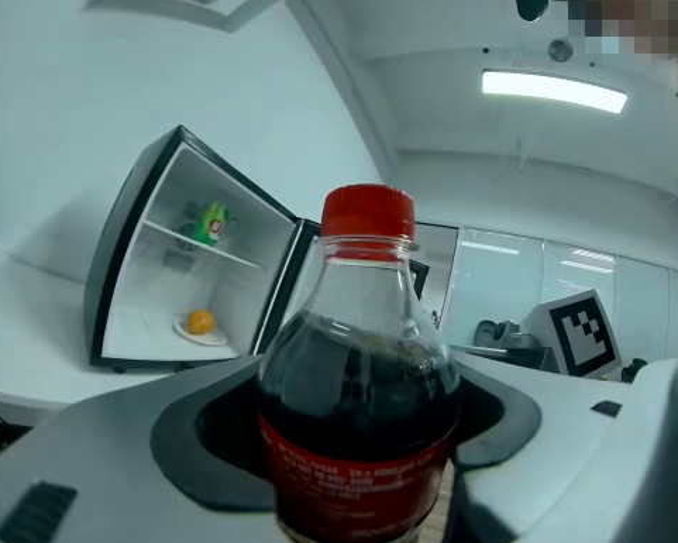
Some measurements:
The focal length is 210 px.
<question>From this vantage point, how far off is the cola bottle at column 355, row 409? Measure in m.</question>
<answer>around 0.07 m</answer>
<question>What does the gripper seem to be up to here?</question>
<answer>It seems to be moving a bottle of dark soda near an open mini fridge.</answer>
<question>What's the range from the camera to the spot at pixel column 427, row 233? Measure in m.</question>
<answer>around 2.62 m</answer>
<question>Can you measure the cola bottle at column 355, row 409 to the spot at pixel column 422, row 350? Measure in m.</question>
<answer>around 0.03 m</answer>
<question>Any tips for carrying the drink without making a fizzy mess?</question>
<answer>Keep it upright and don't shake it.</answer>
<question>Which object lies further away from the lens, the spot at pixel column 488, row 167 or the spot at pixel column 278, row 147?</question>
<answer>the spot at pixel column 488, row 167</answer>
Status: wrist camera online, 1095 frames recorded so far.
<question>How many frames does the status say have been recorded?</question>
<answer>The status says 1095 frames have been recorded.</answer>
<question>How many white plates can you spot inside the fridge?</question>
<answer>Just one.</answer>
